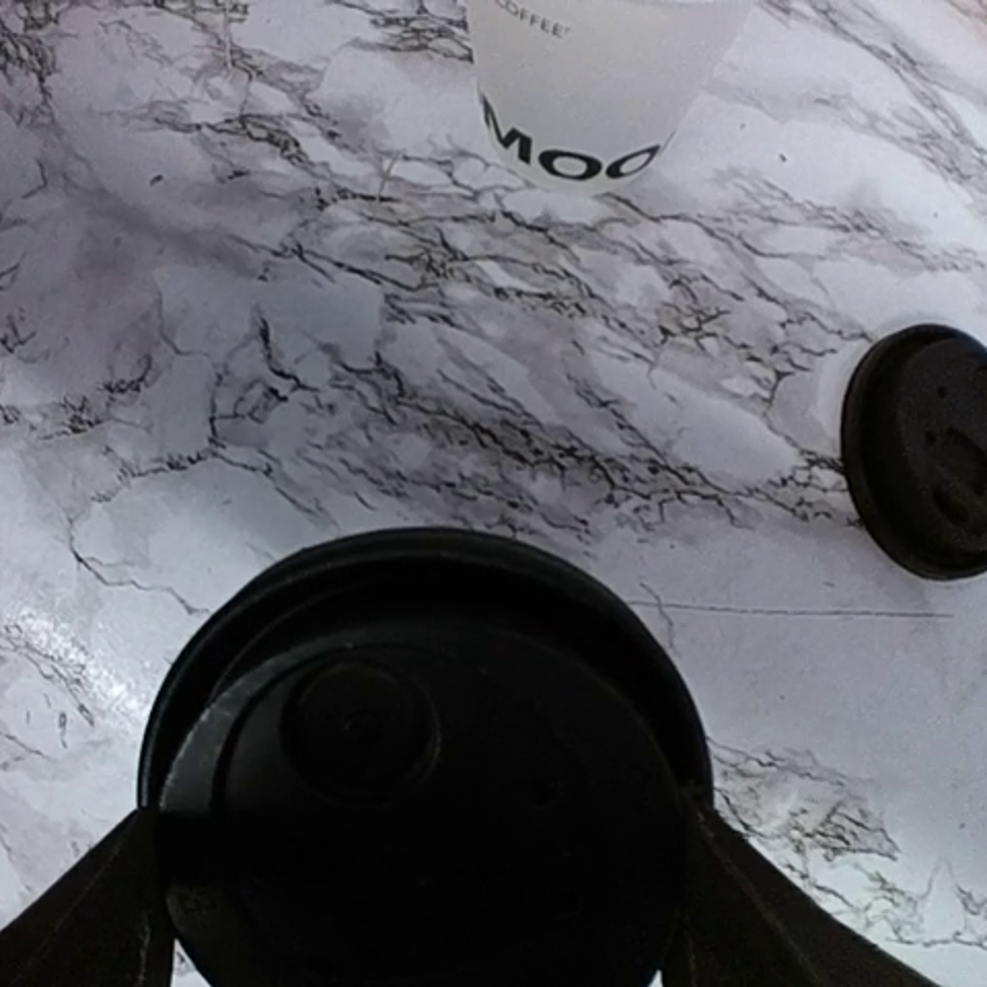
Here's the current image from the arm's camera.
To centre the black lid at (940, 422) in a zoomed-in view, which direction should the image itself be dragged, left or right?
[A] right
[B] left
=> B
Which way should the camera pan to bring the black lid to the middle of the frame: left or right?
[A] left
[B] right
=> B
